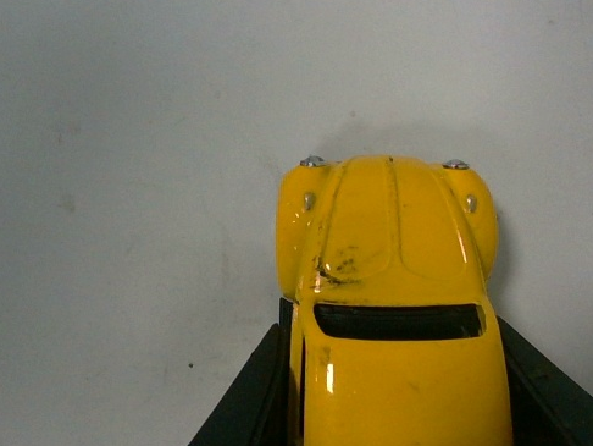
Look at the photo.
Estimate depth: the toy at column 392, row 329.
(A) 0.04 m (B) 0.16 m (C) 0.08 m
=> C
Estimate depth: point column 154, row 4.
(A) 0.28 m (B) 0.14 m (C) 0.20 m
=> B
Estimate depth: point column 101, row 102.
(A) 0.28 m (B) 0.13 m (C) 0.62 m
=> B
Estimate depth: point column 210, row 163.
(A) 1.32 m (B) 0.13 m (C) 0.28 m (D) 0.60 m
=> B
Estimate depth: point column 471, row 187.
(A) 1.01 m (B) 0.46 m (C) 0.10 m (D) 0.21 m
=> C
Estimate depth: point column 139, row 242.
(A) 0.07 m (B) 0.12 m
=> B
Could you estimate how far point column 220, row 295 is from the camera?
(A) 0.12 m (B) 0.07 m
=> A
